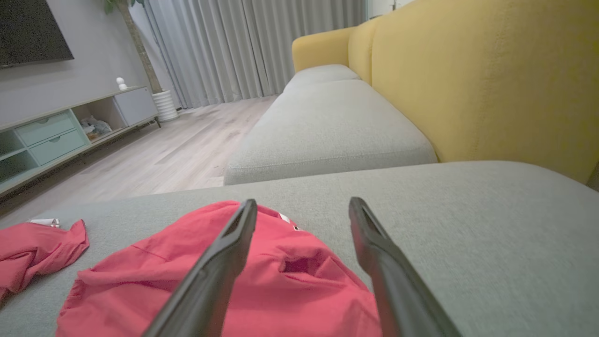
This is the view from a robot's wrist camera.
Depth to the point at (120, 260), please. Roughly 0.21 metres.
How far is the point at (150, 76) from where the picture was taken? Maybe 2.86 metres.
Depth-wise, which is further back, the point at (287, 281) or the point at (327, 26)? My answer is the point at (327, 26).
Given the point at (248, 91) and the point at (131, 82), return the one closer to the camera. The point at (131, 82).
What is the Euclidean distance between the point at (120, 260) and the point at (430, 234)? Estimated: 0.31 metres.
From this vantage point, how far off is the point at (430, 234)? Around 0.25 metres.
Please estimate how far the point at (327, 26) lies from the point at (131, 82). It's about 2.59 metres.
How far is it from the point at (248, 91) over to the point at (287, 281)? 3.77 metres
